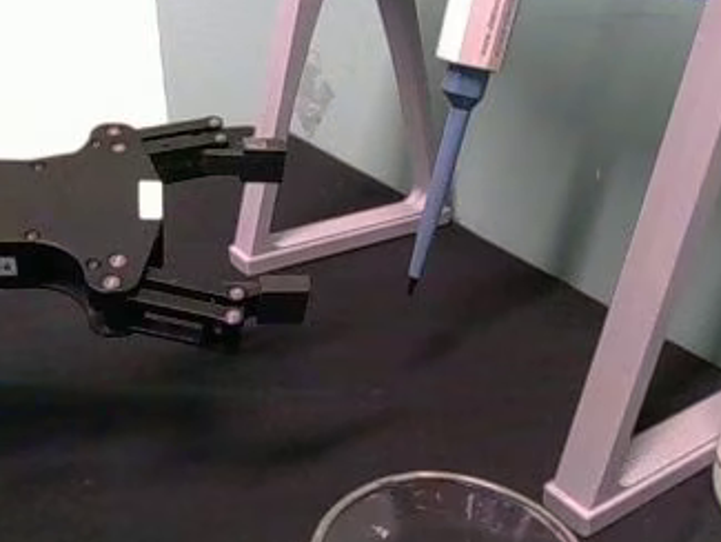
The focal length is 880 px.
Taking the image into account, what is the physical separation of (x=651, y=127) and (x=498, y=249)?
0.149 meters

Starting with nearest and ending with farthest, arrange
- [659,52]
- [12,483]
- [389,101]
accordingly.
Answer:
[12,483]
[659,52]
[389,101]

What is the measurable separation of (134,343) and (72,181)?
168 mm

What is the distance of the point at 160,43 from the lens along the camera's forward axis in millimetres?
1041

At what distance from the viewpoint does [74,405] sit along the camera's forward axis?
424mm

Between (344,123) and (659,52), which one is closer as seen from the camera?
(659,52)

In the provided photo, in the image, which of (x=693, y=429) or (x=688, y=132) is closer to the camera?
(x=688, y=132)

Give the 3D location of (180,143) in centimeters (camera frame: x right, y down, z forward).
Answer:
(-7.2, -5.1, 35.5)

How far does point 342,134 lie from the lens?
744 millimetres

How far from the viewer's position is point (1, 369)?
452mm

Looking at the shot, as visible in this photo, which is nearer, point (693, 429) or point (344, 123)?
point (693, 429)

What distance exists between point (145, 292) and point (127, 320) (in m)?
0.014

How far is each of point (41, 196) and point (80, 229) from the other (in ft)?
0.070

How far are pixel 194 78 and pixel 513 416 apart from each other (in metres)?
0.684

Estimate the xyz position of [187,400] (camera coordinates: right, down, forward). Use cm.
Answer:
(-8.4, 6.4, 42.8)

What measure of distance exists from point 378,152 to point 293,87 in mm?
193

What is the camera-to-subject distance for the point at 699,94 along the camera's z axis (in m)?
0.300

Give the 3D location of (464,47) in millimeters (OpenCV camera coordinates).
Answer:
(43, -92, 364)

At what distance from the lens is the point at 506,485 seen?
0.374m

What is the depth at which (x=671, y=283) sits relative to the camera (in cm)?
31.3

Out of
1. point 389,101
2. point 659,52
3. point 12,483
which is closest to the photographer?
point 12,483

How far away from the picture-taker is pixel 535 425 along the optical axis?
0.413 meters

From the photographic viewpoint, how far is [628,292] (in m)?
0.326
